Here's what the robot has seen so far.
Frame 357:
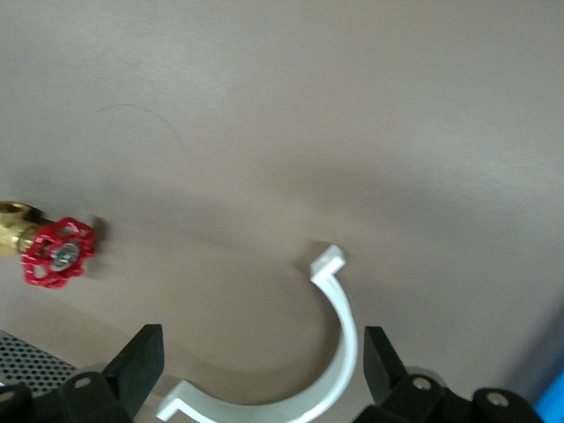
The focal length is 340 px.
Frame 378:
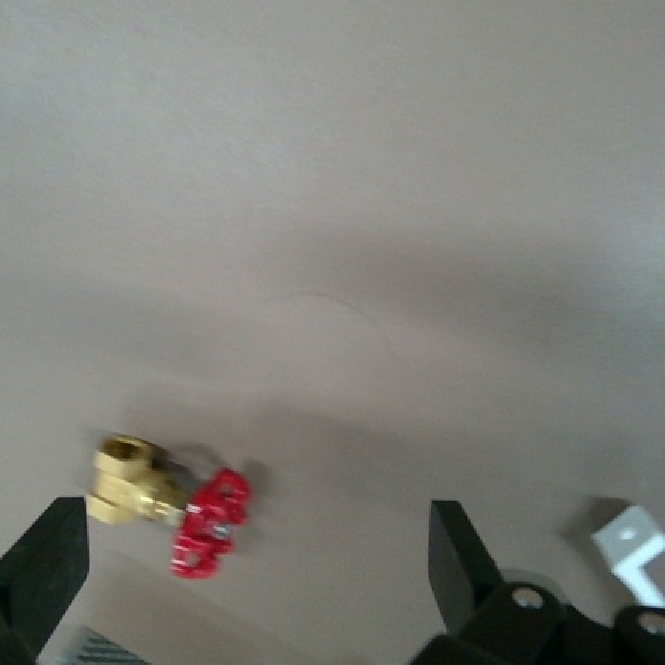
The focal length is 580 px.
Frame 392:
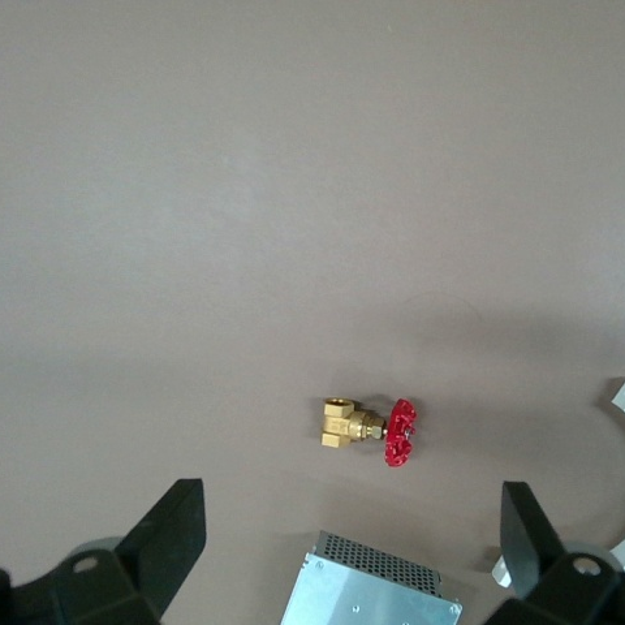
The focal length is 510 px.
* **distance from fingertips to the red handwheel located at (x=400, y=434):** 8 in
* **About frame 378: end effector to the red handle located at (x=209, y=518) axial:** 3 in
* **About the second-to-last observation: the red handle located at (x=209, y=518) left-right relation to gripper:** left
